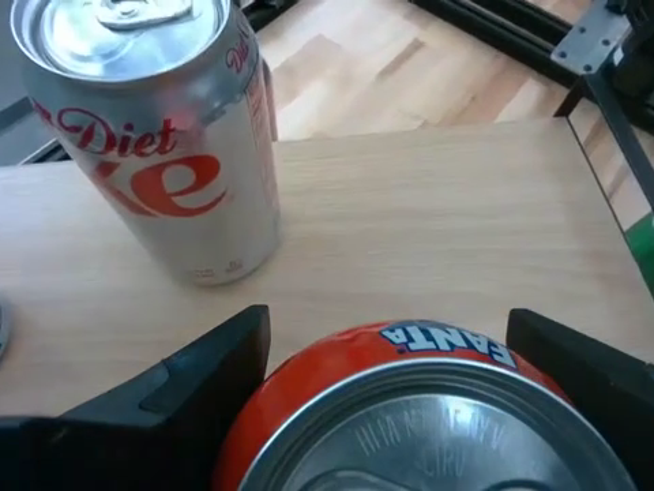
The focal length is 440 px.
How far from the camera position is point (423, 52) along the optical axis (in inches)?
19.47

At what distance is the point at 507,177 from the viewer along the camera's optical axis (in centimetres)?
24.5

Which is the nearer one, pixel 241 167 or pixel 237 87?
pixel 237 87

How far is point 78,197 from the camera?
0.232 metres

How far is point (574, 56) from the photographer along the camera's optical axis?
470 mm

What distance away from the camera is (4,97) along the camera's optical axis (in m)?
1.521

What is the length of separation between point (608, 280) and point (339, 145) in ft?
0.524

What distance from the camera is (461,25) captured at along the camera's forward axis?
0.513m

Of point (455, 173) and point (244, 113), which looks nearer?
point (244, 113)

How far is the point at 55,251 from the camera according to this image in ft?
0.715

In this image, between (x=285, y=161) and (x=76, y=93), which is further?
(x=285, y=161)

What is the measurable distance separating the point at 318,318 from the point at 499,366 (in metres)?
0.150

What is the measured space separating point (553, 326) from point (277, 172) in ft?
0.584

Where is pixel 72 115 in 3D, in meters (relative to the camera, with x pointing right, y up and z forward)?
(-0.063, 0.032, 0.112)

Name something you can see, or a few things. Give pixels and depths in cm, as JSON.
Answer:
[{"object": "Diet Coke can", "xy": [161, 137], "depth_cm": 11.7}]

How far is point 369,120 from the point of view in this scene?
449 mm

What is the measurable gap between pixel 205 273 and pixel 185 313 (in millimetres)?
26

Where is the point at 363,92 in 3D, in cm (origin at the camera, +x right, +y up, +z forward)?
(3.8, 16.2, 46.5)
